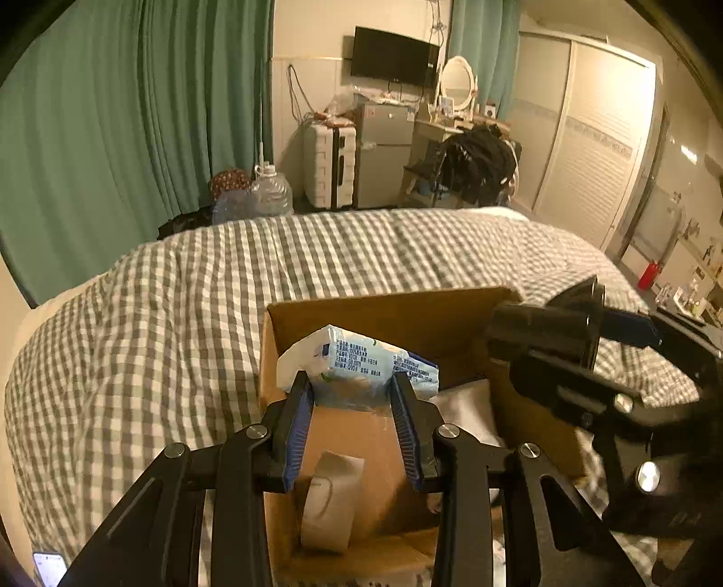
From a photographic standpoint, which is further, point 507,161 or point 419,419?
point 507,161

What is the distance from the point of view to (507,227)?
51.4cm

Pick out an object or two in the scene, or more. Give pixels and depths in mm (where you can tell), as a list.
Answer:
- open cardboard box (407, 312): 226 mm
- phone (47, 567)
- tape roll (329, 500): 138 mm

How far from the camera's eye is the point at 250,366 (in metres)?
0.249

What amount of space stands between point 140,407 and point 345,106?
2.070 m

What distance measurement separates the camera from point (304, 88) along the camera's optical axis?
1.499m

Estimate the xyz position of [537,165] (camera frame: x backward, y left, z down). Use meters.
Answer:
(-1.931, -1.766, -1.359)

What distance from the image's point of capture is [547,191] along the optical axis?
6.337 ft

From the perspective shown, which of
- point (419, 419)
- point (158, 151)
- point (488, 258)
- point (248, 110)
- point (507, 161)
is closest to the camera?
point (419, 419)

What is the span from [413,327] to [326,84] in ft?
6.815

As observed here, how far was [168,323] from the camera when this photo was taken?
235 millimetres

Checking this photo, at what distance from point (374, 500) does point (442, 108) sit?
8.058 feet

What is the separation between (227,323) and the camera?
0.262 meters

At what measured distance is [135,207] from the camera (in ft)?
3.823

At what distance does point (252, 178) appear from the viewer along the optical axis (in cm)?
188.0

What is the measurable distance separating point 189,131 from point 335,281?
2.012m

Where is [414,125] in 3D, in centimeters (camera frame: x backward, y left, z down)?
(-175.0, -49.0, -139.5)

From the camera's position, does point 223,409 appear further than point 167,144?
No
